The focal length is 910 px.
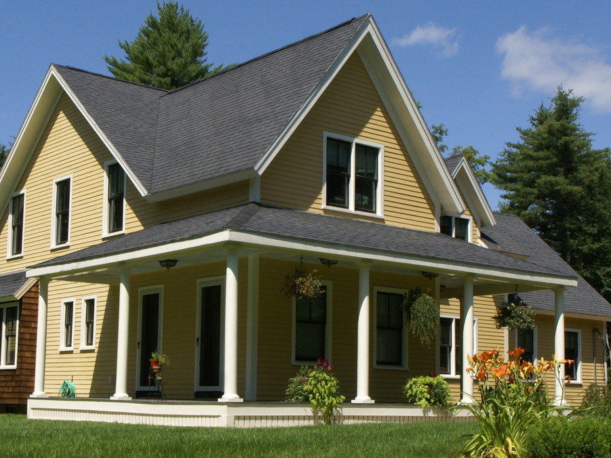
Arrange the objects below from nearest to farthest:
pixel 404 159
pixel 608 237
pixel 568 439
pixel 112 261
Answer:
pixel 568 439
pixel 112 261
pixel 404 159
pixel 608 237

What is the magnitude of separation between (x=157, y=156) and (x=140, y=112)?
120 inches

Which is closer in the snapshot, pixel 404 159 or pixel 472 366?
pixel 472 366

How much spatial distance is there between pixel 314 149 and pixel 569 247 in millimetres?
30312

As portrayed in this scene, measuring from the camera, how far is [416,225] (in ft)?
73.4

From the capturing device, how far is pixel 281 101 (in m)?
20.5

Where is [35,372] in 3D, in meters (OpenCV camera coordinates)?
(-6.36, 3.39, 21.30)

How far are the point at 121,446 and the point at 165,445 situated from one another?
0.59 metres

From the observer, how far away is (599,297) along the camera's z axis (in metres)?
32.4

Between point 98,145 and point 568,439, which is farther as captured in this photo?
point 98,145

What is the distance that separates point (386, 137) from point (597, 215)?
28.9 meters

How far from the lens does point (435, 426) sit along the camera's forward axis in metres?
16.1

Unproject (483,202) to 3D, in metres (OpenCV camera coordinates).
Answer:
(5.39, -0.81, 27.59)

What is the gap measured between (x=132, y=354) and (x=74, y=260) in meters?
3.66

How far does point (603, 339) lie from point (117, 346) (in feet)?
62.3

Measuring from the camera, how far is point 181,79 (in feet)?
179

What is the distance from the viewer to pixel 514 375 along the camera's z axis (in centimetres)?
1170

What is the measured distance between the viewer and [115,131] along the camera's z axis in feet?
75.8

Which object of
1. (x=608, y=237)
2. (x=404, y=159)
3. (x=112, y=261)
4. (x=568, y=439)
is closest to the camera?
(x=568, y=439)

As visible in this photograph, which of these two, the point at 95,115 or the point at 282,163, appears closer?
the point at 282,163

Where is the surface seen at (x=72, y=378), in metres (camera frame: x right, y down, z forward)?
(-6.19, 3.98, 24.08)

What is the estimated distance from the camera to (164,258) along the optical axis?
17941 mm

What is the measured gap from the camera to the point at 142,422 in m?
17.0
